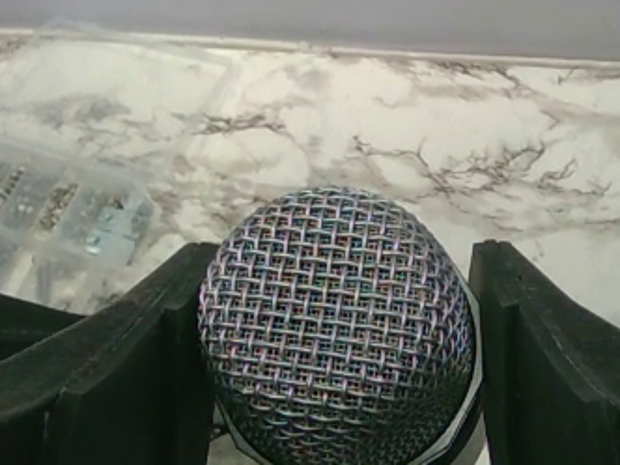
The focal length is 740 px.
Query: Can you tell if pixel (600, 86) is more than 90cm away from the camera?
Result: no
Query: Where along the depth axis is pixel (396, 198), counting from the camera?
Result: In this image, the depth of pixel (396, 198) is roughly 55.6cm.
Query: From where the camera is, is pixel (55, 42) the more distant one compared to pixel (297, 389)?
Result: yes
Query: From where the camera sits, does pixel (340, 105) lie nearer than pixel (523, 387)?
Result: no
Query: what depth is pixel (176, 337) at
Result: The camera's distance to pixel (176, 337) comes out to 11.3cm.
Query: Please determine how far apart pixel (340, 105) and pixel (600, 86) are.
Result: A straight line from pixel (340, 105) to pixel (600, 86) would be 20.8cm long.
Query: Pixel (396, 198) from pixel (176, 337), distance?
Result: The real-world distance between pixel (396, 198) and pixel (176, 337) is approximately 45.2cm.
